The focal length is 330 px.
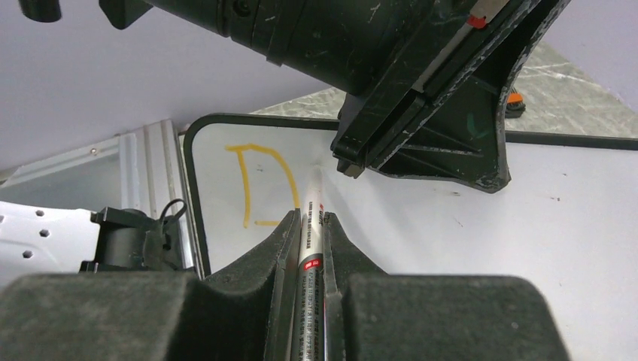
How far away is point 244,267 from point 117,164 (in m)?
0.534

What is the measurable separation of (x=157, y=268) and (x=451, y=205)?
27.2cm

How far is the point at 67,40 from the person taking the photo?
0.414 metres

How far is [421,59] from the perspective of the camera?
3.91 inches

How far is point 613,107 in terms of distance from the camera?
528 millimetres

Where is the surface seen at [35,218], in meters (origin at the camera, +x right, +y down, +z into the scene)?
(-0.221, 0.030, 0.246)

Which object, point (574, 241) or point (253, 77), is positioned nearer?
point (574, 241)

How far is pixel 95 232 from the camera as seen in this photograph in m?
0.273

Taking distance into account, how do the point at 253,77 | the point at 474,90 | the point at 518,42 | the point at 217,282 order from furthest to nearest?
the point at 253,77, the point at 474,90, the point at 518,42, the point at 217,282

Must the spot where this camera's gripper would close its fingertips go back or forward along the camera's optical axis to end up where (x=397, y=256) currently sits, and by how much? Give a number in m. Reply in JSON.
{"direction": "forward", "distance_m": 0.055}

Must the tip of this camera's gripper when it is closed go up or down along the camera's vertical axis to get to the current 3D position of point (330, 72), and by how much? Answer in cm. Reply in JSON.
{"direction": "up", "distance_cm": 5.9}

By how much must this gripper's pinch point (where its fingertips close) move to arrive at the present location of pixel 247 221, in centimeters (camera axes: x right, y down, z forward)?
(-4.5, 0.9, 6.5)

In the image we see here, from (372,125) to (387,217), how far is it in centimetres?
8.5

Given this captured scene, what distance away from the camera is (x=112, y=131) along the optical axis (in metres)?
0.544

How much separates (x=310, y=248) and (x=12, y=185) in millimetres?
623

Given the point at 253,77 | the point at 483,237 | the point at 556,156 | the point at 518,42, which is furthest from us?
the point at 253,77

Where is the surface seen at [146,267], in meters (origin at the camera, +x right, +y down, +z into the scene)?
(-0.163, 0.081, 0.297)

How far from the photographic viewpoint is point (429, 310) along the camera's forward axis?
0.105 feet

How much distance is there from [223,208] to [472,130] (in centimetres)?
15.4

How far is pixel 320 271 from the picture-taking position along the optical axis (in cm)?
10.6

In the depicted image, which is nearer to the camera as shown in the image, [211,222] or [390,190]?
[390,190]

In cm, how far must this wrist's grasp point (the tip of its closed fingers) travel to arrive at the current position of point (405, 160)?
5.5

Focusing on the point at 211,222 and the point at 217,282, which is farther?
the point at 211,222

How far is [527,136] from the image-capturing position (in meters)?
0.171

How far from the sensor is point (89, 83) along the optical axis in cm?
46.7

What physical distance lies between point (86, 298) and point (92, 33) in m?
0.515

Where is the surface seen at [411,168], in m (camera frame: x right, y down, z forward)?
(0.044, -0.006, 0.164)
